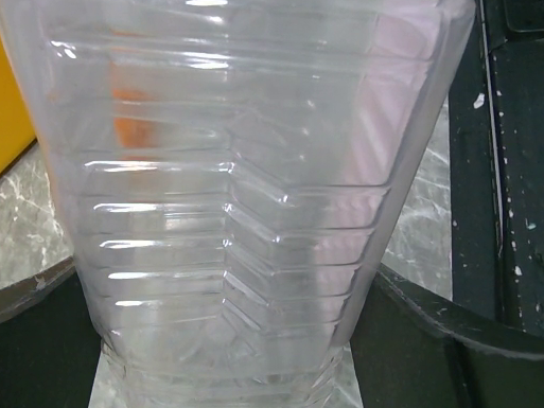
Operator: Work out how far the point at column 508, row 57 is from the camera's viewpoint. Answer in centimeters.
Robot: 33.5 centimeters
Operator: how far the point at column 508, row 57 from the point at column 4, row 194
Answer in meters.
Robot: 0.457 meters
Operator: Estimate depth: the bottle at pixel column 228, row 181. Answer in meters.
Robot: 0.083 meters
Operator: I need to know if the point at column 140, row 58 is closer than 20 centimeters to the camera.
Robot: Yes
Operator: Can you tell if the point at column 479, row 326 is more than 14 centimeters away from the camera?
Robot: No
